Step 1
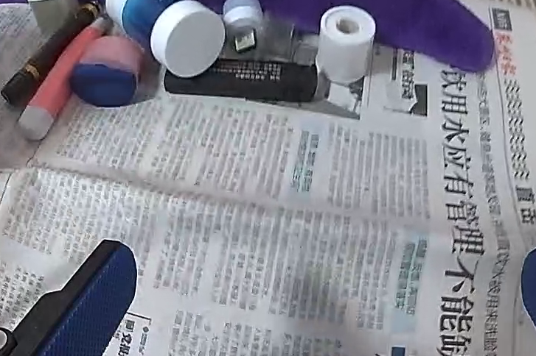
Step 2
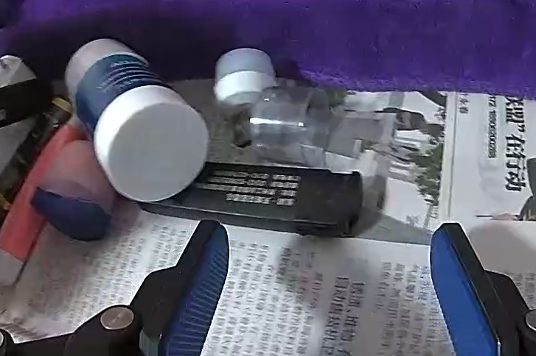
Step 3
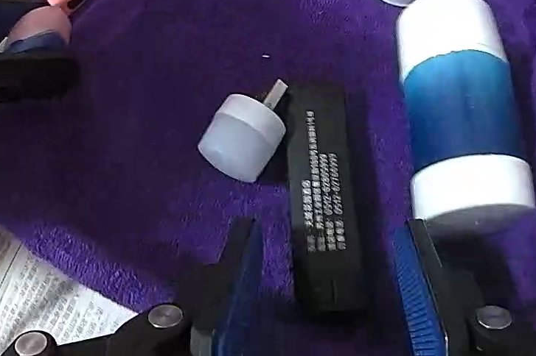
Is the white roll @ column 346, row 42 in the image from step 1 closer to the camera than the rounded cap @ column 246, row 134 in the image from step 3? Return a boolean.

False

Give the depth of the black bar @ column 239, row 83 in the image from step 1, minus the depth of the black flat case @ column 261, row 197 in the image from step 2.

0.084 m.

